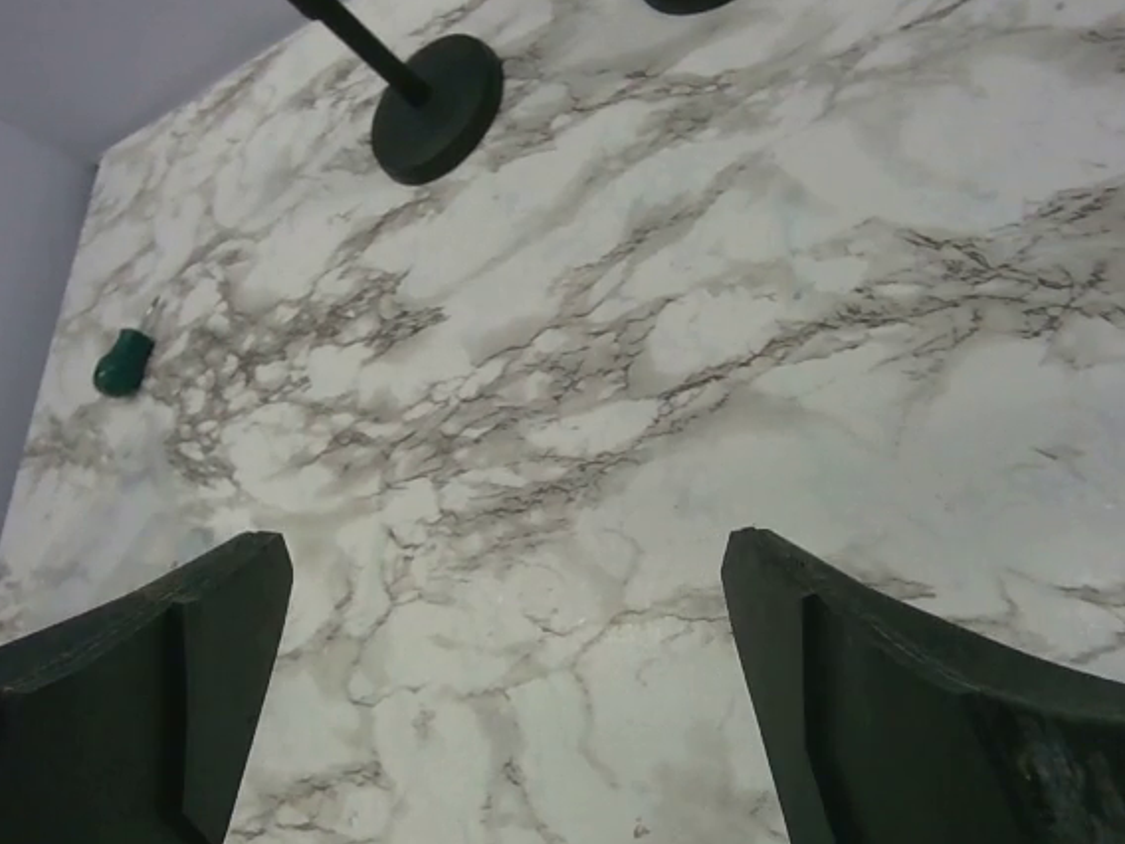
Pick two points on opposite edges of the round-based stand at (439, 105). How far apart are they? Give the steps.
Real span ≈ 10.6 cm
Edges: (391, 177), (483, 43)
Apparent span = √((483 - 391)² + (177 - 43)²) = 163 px
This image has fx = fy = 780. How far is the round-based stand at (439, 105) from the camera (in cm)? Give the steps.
Depth = focal length × real span / apparent span = 780 × 10.6 / 163 = 50.7 cm
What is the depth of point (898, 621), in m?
0.09
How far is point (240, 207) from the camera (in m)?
0.66
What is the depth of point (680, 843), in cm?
31.6
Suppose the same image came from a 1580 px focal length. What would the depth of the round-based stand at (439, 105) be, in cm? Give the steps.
Depth = focal length × real span / apparent span = 1580 × 10.6 / 163 = 102.7 cm
